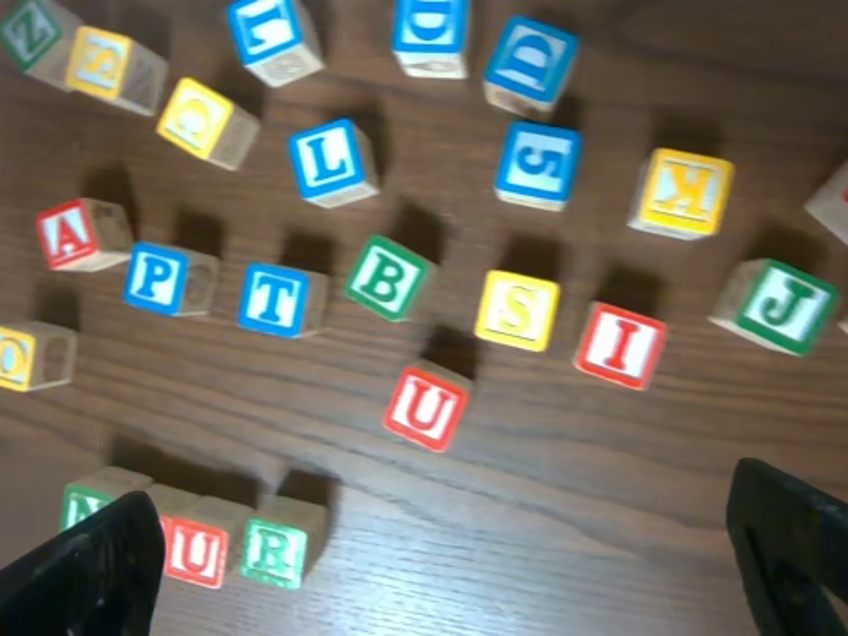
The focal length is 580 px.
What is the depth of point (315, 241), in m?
0.291
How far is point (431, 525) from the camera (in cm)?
28.6
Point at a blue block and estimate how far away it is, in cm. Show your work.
Pixel: (534, 182)
Endpoints: (530, 206), (546, 126)
Apparent span = √((546 − 530)² + (206 − 126)²) = 82 px
Physical span ≈ 3.3 cm
Depth = focal length × physical span ÷ apparent span = 580 × 3.3 ÷ 82 = 23.3 cm
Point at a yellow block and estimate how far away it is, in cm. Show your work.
Pixel: (520, 297)
Endpoints: (483, 302), (553, 319)
Apparent span = √((553 − 483)² + (319 − 302)²) = 72 px
Physical span ≈ 3.1 cm
Depth = focal length × physical span ÷ apparent span = 580 × 3.1 ÷ 72 = 25.0 cm
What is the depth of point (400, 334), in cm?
28.5
